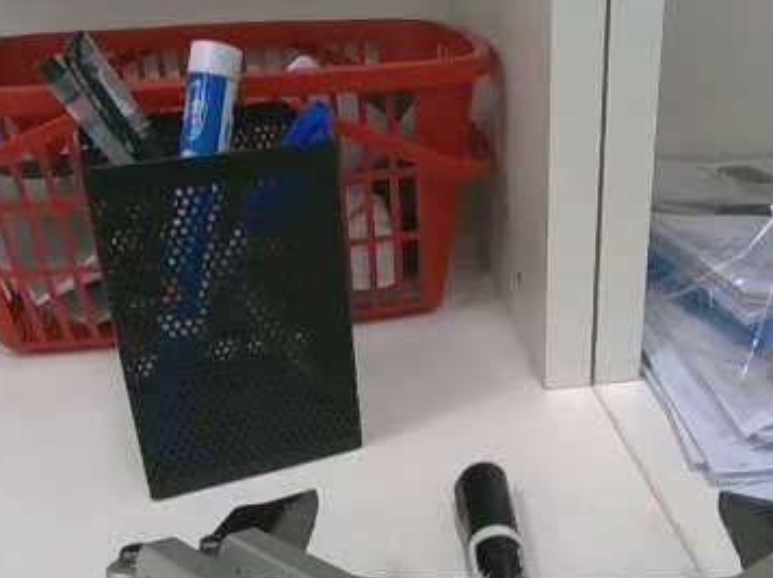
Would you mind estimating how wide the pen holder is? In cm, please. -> approx. 6.8cm
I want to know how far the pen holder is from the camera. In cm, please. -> approx. 24.7cm
